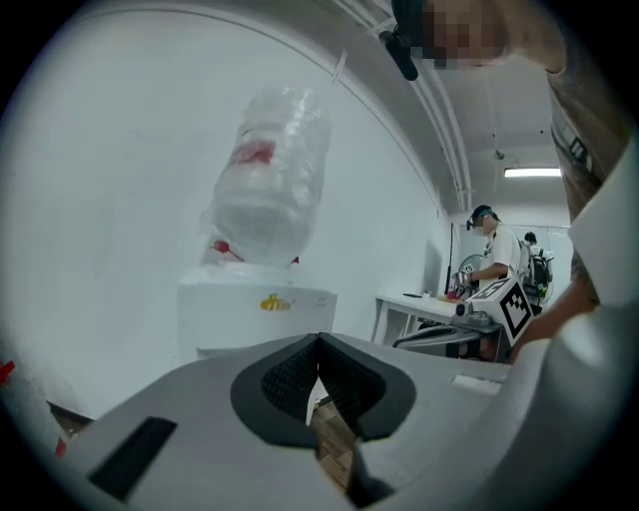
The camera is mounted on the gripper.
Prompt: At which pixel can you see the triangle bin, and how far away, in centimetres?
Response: I can't see the triangle bin here.

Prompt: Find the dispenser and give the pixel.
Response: x=258, y=310

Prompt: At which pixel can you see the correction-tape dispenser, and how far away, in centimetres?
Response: I don't see the correction-tape dispenser anywhere in the frame.

